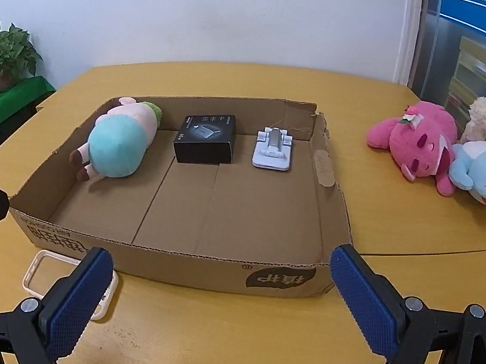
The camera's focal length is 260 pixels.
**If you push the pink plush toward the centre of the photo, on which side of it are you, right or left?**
right

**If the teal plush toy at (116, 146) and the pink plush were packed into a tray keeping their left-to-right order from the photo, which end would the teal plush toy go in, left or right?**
left

